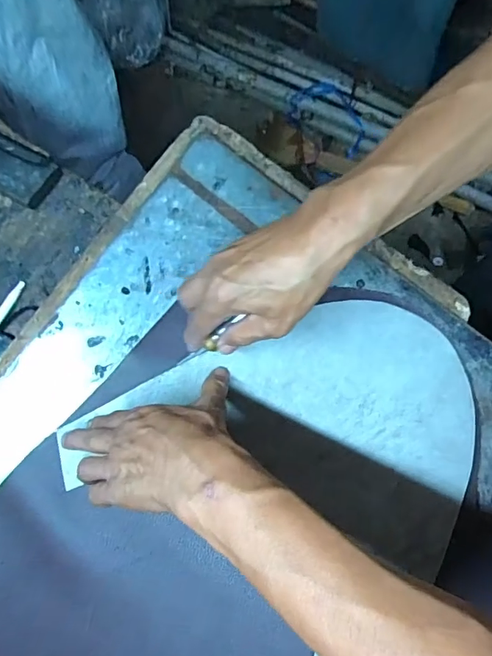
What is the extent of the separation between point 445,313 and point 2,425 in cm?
40.5

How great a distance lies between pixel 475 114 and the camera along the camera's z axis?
28.0 centimetres

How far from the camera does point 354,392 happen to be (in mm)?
387

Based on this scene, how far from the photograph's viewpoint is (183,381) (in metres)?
0.40

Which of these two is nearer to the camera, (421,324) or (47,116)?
(421,324)

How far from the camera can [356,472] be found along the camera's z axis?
369 mm

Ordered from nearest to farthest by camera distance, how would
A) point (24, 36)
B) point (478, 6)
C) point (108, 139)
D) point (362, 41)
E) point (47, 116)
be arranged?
point (24, 36)
point (47, 116)
point (108, 139)
point (478, 6)
point (362, 41)

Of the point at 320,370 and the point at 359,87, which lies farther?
the point at 359,87

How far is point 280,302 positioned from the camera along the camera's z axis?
30.8 cm

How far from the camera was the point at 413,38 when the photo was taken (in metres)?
1.36

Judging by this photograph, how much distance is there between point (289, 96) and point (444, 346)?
4.370 ft

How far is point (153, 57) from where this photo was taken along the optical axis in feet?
4.80

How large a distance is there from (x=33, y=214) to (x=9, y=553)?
32.7 cm

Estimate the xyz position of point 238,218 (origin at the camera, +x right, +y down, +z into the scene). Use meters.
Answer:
(-0.006, -0.097, 0.430)

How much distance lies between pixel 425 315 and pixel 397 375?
0.06m

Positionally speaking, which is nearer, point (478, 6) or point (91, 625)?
point (91, 625)

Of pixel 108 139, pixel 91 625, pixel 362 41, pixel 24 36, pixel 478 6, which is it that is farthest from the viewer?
pixel 362 41

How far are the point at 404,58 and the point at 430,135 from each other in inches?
53.06

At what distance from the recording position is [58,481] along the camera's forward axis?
389 millimetres

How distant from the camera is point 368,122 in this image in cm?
147.3

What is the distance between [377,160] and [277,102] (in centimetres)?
136.6

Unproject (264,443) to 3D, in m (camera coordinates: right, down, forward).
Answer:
(0.016, 0.102, 0.381)

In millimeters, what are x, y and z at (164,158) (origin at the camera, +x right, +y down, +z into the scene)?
(-76, -154, 446)
